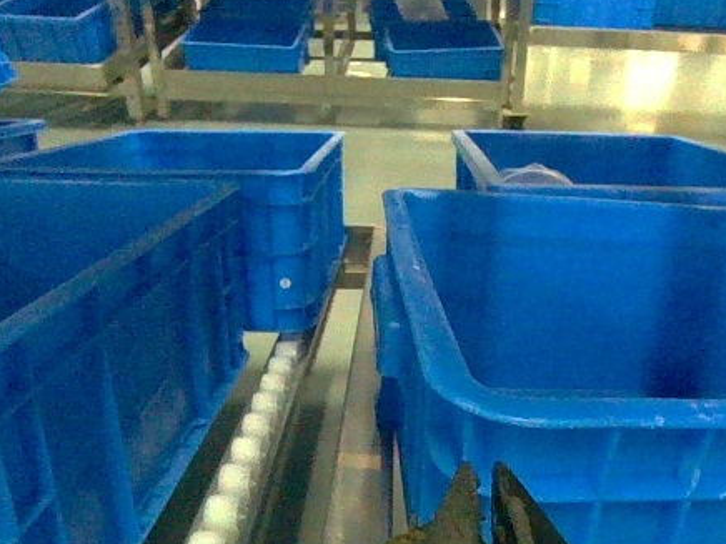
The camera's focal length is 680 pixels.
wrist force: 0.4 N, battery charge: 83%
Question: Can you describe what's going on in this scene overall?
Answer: Several blue plastic bins sit in rows on metal racks fitted with small white rollers. More blue bins rest on another metal rack in the background, and the tip of a dark gripper shows at the bottom edge. The place looks like a storage or picking area.

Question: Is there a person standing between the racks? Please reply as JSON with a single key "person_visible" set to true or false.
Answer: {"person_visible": false}

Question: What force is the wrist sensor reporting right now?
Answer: The wrist sensor is reporting a force of 0.4 N.

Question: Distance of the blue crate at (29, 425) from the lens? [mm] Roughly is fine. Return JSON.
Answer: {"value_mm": 282}

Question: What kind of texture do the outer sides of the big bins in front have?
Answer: Their outer sides have raised vertical ribs.

